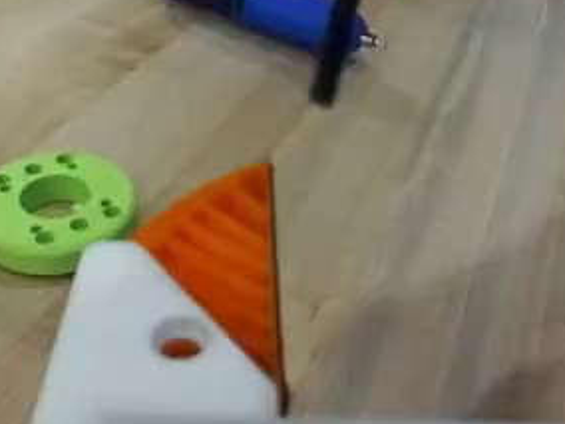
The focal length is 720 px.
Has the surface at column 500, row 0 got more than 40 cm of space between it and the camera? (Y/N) Y.
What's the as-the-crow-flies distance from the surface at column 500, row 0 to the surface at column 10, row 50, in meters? 0.475
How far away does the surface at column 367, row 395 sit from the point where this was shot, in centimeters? 34.6
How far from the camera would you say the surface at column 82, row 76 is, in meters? 0.536
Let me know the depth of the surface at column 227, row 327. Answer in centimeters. 14.9
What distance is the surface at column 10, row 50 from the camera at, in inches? 21.8
